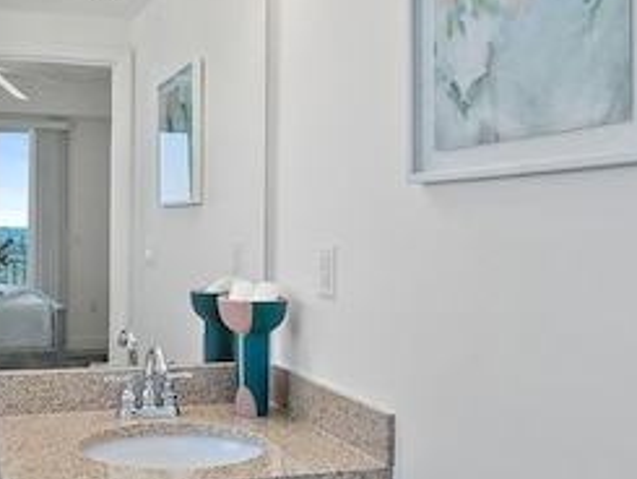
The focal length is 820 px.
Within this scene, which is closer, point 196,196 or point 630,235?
point 630,235

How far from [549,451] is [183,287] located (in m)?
1.10

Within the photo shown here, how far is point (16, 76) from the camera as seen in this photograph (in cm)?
192

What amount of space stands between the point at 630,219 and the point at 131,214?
1.28 m

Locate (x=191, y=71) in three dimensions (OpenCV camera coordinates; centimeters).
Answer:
(-34, -44, 215)

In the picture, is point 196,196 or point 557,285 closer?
point 557,285

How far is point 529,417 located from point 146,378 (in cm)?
100

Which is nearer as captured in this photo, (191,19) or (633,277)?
(633,277)

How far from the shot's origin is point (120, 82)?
6.77ft

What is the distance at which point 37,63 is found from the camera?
6.39 ft

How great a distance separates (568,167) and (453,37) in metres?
0.37

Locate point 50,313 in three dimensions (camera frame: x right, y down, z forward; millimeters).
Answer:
(-674, 186, 1979)

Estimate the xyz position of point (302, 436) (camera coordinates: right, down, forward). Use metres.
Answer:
(-0.04, 0.44, 1.86)

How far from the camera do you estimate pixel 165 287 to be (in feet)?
6.95

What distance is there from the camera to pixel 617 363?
117 centimetres

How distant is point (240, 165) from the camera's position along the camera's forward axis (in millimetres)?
2161

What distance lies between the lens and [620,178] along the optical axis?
1168 millimetres

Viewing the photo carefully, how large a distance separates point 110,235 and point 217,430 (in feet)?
1.86

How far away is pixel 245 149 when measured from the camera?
217 cm

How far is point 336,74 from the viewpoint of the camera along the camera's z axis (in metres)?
1.88

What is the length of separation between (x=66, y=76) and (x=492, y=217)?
1.14 m
